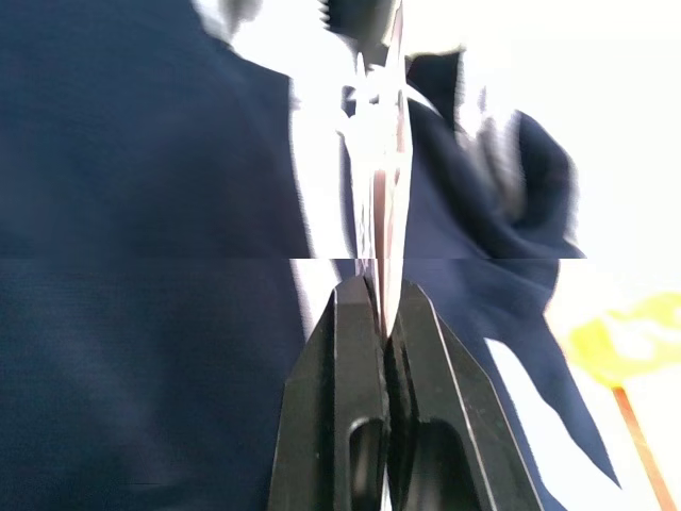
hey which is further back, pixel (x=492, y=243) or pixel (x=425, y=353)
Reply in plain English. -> Farther: pixel (x=492, y=243)
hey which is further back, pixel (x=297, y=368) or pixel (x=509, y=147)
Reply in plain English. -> Farther: pixel (x=509, y=147)
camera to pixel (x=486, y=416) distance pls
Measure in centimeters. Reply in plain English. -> Roughly 6.0 cm.
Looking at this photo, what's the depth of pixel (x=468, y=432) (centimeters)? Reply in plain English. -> About 5.7 cm.
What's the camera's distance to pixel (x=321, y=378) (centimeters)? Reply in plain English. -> 6.5 cm from the camera.
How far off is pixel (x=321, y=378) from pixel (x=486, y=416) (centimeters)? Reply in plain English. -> Roughly 2.5 cm.
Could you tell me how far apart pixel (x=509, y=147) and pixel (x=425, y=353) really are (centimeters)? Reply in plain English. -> Roughly 22.2 cm in a straight line.
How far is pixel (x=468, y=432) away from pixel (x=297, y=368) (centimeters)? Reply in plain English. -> approx 2.7 cm
